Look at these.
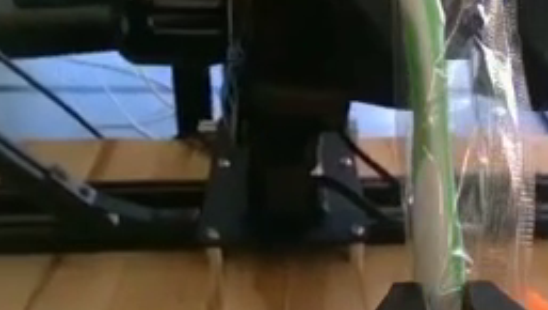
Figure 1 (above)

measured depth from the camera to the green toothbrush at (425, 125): 0.111 metres.
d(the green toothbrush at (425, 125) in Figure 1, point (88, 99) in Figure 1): 2.647 metres.
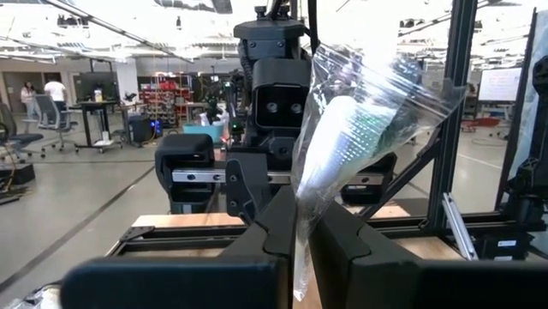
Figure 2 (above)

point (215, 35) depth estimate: 4.851 metres.
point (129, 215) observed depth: 2.717 metres.
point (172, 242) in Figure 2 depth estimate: 0.625 metres.
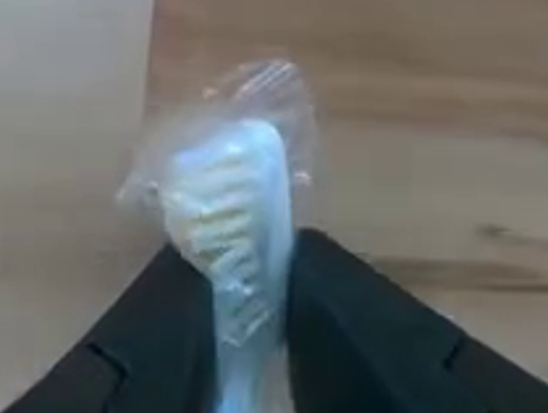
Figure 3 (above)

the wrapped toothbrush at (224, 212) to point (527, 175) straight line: 0.037 metres.
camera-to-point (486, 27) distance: 0.101 metres.
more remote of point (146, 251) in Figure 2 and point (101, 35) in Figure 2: Point (101, 35) in Figure 2.
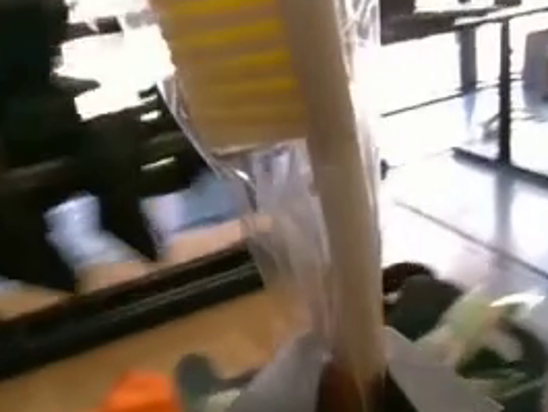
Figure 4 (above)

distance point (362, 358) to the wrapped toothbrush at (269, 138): 0.032 metres.
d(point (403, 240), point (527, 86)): 2.173 metres.
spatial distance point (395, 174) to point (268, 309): 2.952 metres.
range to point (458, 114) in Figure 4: 4.133 metres.
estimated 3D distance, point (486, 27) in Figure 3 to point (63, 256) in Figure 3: 0.059 metres.
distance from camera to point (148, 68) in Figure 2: 5.079 metres.
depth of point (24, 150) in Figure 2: 4.342 metres.
